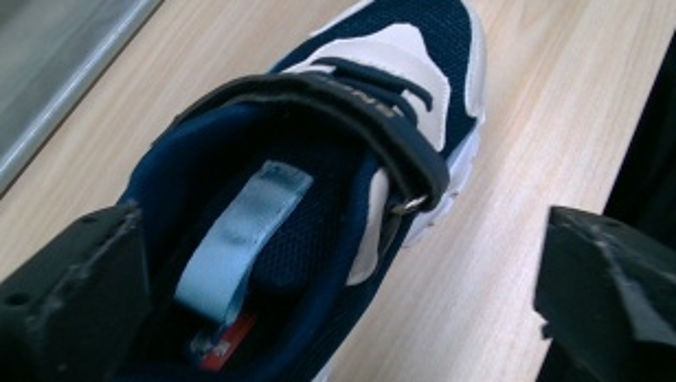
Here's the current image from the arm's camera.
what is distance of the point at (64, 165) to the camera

21.9 centimetres

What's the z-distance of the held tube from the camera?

The camera can't see the held tube from here.

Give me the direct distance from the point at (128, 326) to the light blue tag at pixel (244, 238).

4.5 centimetres

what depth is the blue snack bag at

I don't see a blue snack bag.

